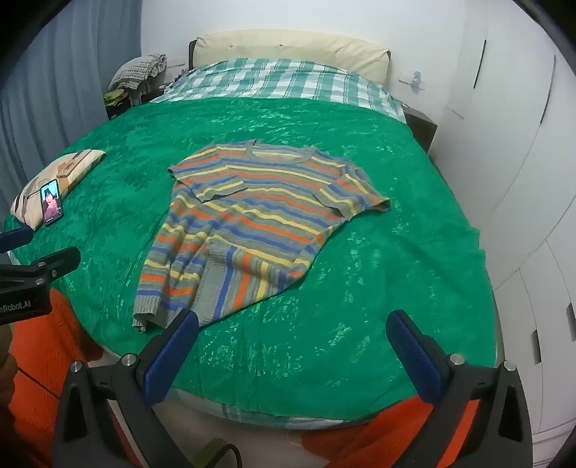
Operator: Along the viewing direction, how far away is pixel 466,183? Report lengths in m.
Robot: 1.13m.
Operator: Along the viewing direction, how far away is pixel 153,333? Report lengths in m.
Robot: 0.25m.
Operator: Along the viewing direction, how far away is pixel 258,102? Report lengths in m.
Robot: 0.91m.
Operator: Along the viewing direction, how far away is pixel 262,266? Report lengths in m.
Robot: 0.30m.
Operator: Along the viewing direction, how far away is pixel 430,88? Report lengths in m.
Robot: 1.25m.
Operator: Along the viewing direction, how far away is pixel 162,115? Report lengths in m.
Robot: 0.80m.
